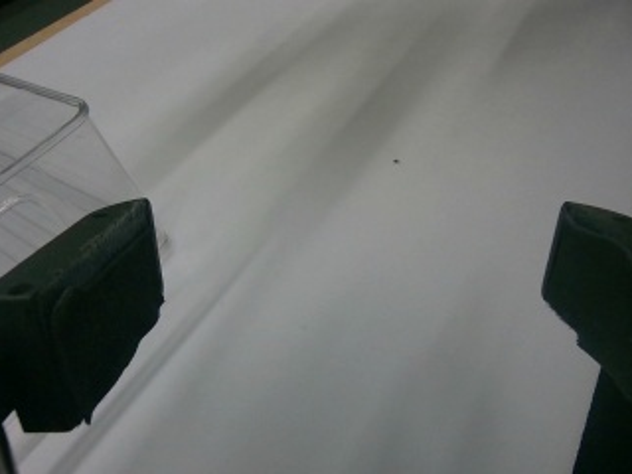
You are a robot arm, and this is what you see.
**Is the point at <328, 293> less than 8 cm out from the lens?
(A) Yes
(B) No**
(B)

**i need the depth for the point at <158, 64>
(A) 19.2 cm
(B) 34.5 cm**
(B)

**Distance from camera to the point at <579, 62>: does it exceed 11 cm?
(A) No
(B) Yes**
(B)

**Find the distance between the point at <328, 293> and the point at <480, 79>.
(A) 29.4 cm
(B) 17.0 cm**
(B)

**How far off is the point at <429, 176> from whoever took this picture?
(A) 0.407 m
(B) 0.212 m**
(B)

